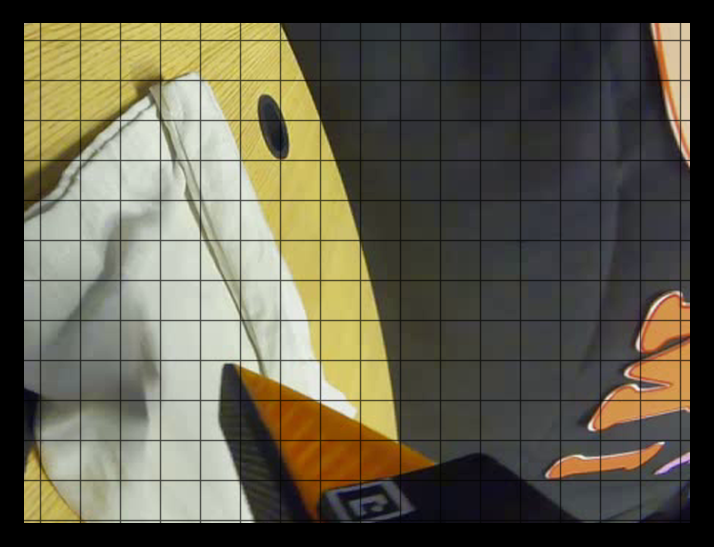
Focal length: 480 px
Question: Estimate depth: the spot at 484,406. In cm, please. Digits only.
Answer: 78.9

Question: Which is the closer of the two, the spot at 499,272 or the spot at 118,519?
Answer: spot at 118,519

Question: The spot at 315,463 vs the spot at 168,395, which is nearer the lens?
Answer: spot at 315,463

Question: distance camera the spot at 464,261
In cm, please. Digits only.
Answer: 58.4

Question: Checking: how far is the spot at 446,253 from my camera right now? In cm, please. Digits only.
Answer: 58.0

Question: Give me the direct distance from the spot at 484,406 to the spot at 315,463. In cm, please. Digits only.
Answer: 76.8

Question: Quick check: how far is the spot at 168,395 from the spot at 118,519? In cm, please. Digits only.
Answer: 6.7

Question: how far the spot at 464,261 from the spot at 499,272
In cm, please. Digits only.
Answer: 5.1

